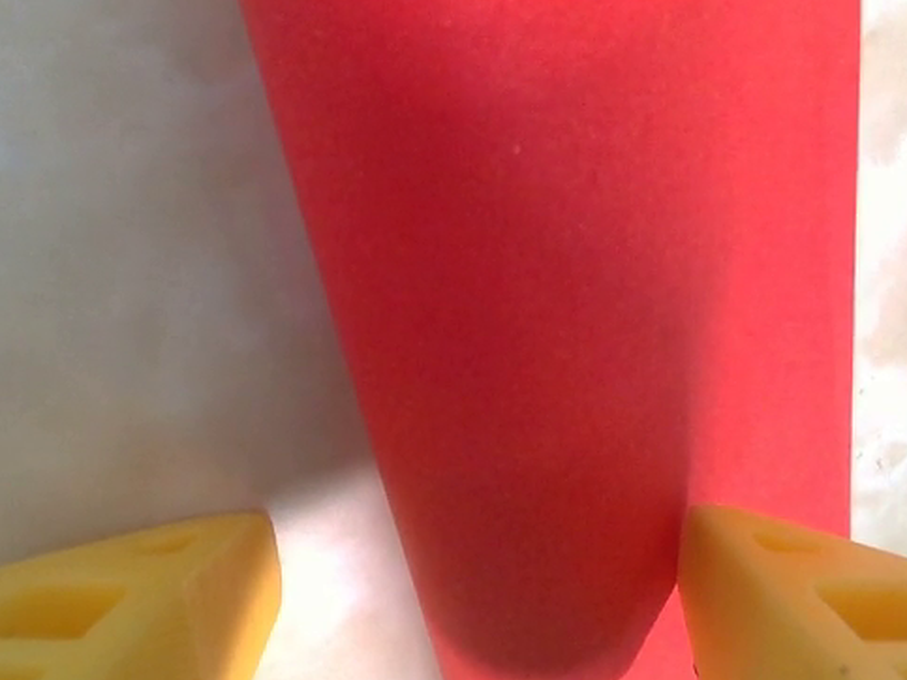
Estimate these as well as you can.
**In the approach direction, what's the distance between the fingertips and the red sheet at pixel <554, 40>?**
0.7 inches

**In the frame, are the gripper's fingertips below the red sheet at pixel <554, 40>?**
yes

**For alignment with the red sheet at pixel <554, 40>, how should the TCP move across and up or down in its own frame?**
right 0.4 inches, up 2.3 inches

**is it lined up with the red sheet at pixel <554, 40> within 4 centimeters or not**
no

